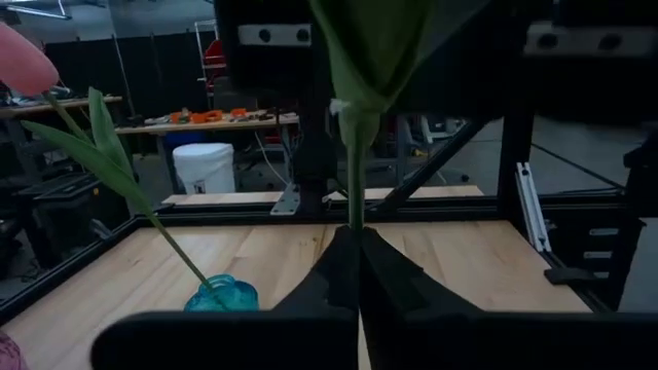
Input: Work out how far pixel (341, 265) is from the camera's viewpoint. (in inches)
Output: Maybe 3.0 inches.
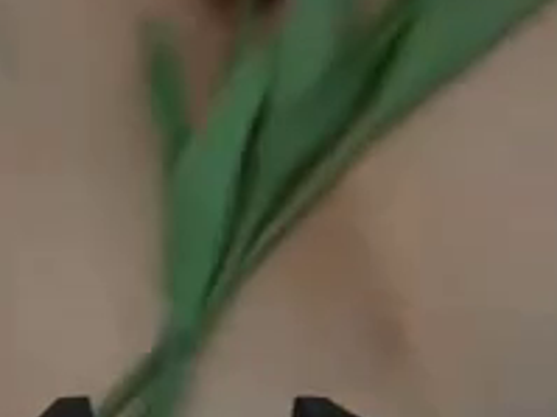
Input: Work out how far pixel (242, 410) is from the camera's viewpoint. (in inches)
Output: Maybe 9.1 inches.
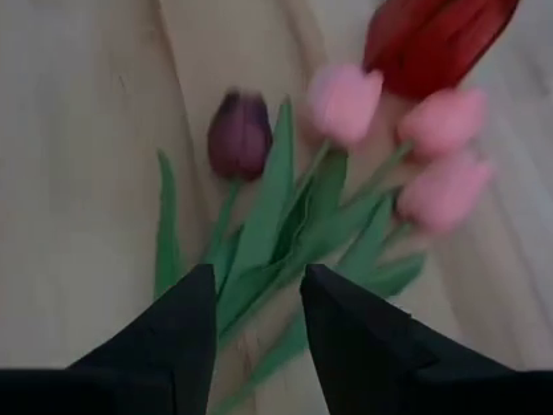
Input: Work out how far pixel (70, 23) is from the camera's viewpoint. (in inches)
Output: Maybe 9.0 inches.
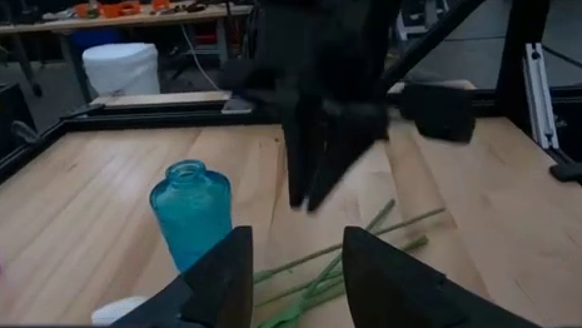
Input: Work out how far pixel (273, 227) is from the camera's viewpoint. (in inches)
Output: Maybe 16.6 inches.
